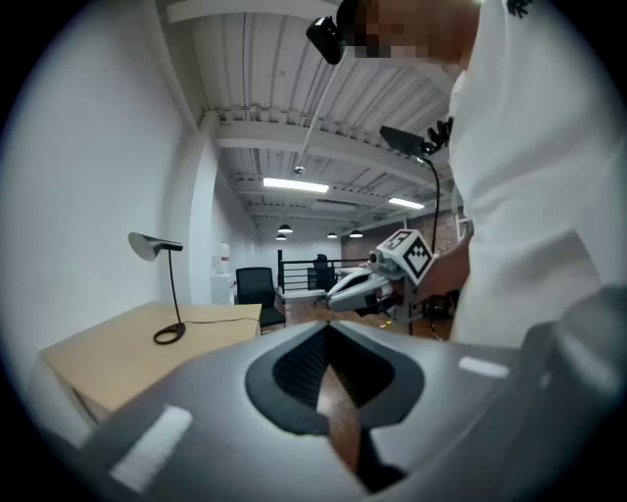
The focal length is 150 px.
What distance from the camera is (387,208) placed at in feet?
14.554

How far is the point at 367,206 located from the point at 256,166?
3.321 meters

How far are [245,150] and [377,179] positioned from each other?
9.241 feet

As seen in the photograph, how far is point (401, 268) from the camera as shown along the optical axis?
239 mm

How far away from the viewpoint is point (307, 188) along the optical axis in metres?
2.444

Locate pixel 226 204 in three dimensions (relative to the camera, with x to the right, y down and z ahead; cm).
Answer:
(-175.5, -90.0, 260.8)

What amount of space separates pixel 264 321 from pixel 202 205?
4.492 ft

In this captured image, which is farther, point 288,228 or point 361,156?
point 288,228

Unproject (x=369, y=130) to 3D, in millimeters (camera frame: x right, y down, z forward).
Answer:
(759, -1671, 1680)

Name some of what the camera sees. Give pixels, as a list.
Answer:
- lamp [168, 334]

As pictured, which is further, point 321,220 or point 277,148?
point 321,220

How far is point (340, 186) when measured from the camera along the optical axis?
3.576m

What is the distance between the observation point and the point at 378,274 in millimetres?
260

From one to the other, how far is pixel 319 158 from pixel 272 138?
108.9cm

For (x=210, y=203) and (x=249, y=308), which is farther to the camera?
(x=210, y=203)

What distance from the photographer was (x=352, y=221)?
466.8cm

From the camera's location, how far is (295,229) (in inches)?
177.66

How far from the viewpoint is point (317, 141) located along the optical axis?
1702 mm
